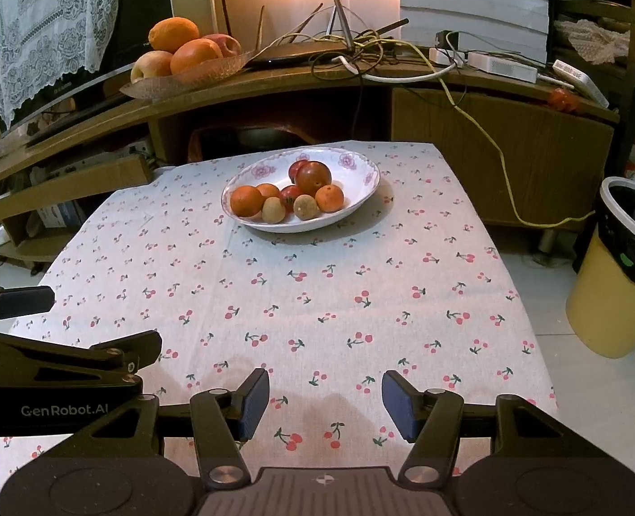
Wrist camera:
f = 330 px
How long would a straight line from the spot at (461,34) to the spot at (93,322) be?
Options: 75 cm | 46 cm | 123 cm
75 cm
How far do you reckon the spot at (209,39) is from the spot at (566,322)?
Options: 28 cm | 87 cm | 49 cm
87 cm
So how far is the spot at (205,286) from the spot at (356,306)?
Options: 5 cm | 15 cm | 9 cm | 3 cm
15 cm
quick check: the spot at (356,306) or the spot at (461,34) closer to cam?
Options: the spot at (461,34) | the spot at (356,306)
the spot at (356,306)
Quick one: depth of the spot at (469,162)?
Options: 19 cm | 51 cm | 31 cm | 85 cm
51 cm
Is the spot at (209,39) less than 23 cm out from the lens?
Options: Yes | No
No
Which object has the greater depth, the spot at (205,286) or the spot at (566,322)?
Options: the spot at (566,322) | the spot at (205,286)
the spot at (566,322)
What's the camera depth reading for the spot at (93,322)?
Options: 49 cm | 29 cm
29 cm
